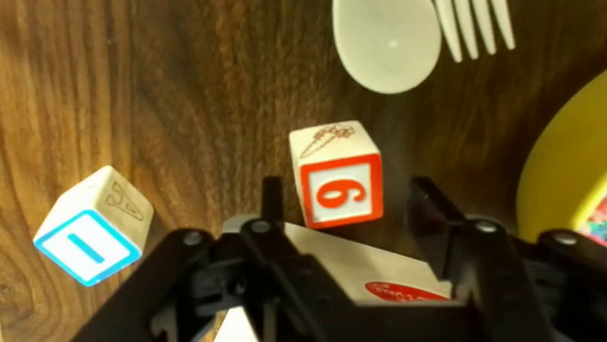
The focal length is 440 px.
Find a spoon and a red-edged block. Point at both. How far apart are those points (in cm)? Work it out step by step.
Spoon: pixel (383, 10), depth ≈ 15.6 cm
Red-edged block: pixel (335, 152), depth ≈ 16.1 cm
Offset in the image plane ≈ 5.3 cm
Depth offset = 16.1 − 15.6 = 0.5 cm
Total distance = √(offset in the image plane² + depth offset²) = √(5.3² + 0.5²) = 5.3 cm
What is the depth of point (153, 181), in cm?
19.0
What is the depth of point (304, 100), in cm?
17.7
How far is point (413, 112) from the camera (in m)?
0.184
